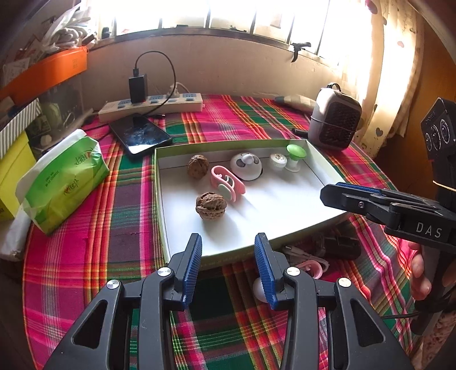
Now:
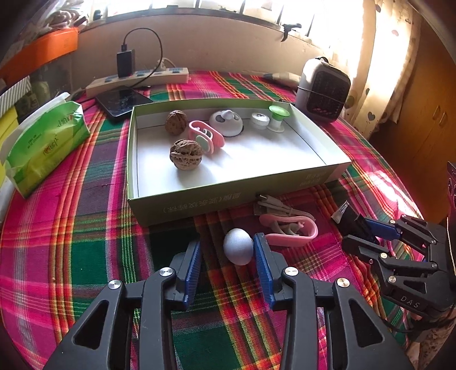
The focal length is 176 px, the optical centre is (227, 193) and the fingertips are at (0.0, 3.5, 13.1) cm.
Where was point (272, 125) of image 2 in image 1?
[289, 165]
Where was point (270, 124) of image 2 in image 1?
[287, 164]
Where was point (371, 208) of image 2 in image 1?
[377, 240]
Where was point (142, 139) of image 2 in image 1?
[165, 182]
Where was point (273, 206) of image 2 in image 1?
[295, 254]
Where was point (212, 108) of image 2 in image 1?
[232, 150]
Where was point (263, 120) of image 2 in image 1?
[282, 162]
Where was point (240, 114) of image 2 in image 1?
[259, 155]
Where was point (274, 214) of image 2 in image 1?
[295, 261]
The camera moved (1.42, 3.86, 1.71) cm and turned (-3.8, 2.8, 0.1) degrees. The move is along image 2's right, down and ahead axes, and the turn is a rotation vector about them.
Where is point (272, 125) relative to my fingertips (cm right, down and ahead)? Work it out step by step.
In image 1: (289, 165)
Lens distortion: too large to triangulate
Estimated depth ≈ 24.1 cm
Right of the camera ≈ 6.6 cm
Down from the camera ≈ -10.1 cm
From the fingertips = (right, down, depth) - fingertips = (6.6, -10.1, 24.1) - (0.0, 3.5, 13.1) = (6.6, -13.6, 11.0) cm
Between the fingers? no
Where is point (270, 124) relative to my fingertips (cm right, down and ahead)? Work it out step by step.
In image 1: (287, 164)
Lens distortion: too large to triangulate
Estimated depth ≈ 24.3 cm
Right of the camera ≈ 6.3 cm
Down from the camera ≈ -10.3 cm
From the fingertips = (right, down, depth) - fingertips = (6.3, -10.3, 24.3) - (0.0, 3.5, 13.1) = (6.3, -13.8, 11.2) cm
Between the fingers? no
